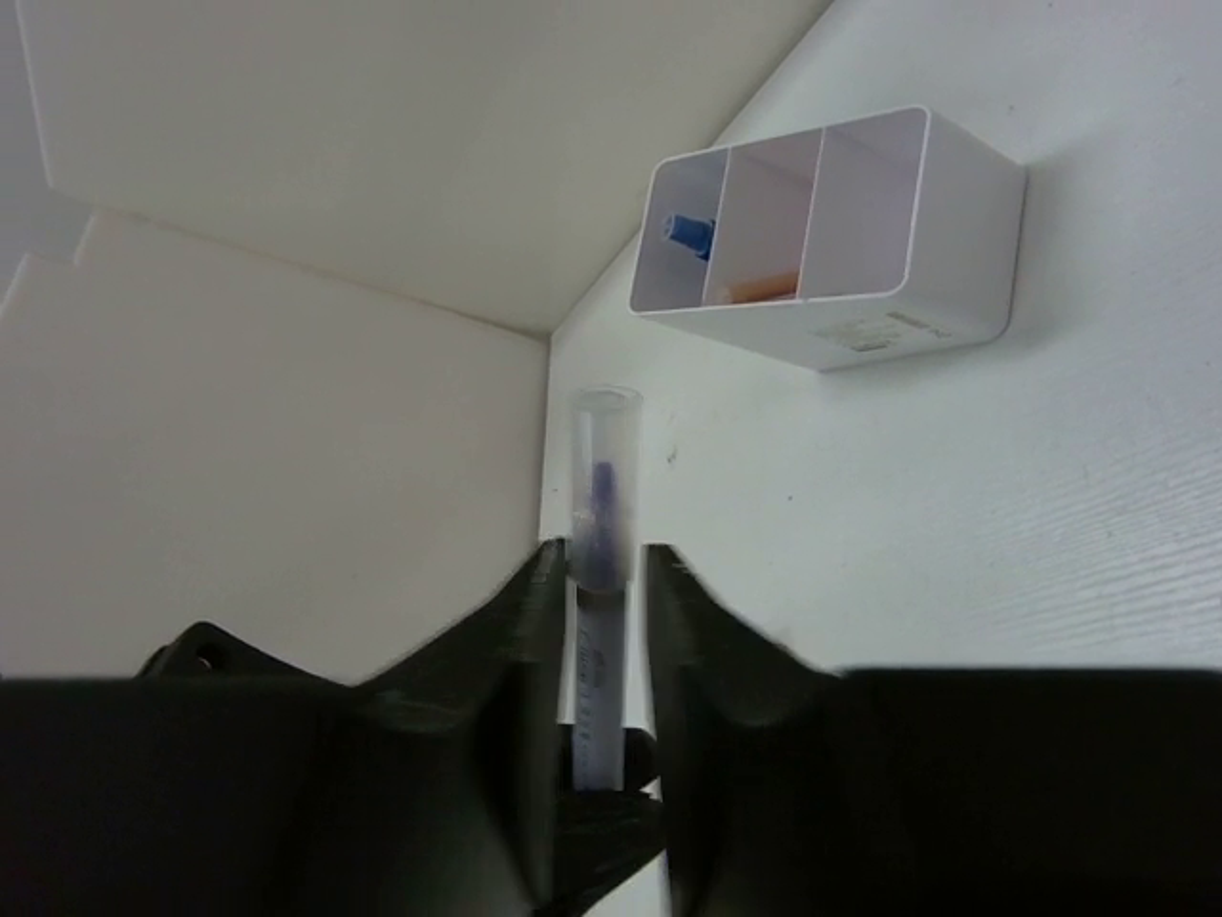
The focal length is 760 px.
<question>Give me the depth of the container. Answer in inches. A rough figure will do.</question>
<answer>13 in</answer>
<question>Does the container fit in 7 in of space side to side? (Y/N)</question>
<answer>Y</answer>
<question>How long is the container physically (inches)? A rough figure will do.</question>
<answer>8 in</answer>
